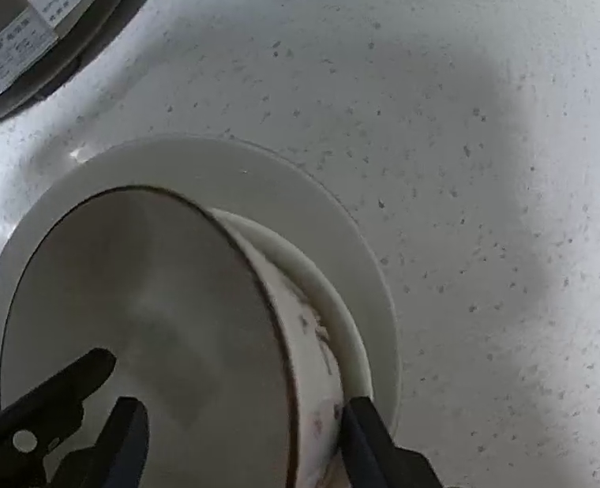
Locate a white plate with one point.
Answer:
(351, 260)

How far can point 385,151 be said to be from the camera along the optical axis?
191mm

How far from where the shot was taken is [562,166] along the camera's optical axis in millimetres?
181

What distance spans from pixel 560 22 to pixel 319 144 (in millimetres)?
144

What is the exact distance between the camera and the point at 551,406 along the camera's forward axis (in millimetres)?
159

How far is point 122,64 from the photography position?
0.220 metres

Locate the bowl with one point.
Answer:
[162,402]

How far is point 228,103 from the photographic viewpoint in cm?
20.5

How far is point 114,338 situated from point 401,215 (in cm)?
11.4

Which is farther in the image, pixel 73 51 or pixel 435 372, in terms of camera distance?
pixel 73 51

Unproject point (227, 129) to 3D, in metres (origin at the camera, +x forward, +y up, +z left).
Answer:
(0.201, 0.050, 0.030)

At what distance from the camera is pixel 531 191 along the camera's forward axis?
18.0 cm

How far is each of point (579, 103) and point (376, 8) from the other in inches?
4.08

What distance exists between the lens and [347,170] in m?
0.191

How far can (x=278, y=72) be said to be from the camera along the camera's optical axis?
20.6cm

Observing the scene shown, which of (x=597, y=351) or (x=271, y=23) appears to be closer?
(x=597, y=351)

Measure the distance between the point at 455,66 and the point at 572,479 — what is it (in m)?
0.178

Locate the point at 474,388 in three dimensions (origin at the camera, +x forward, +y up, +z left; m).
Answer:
(0.165, -0.052, -0.066)
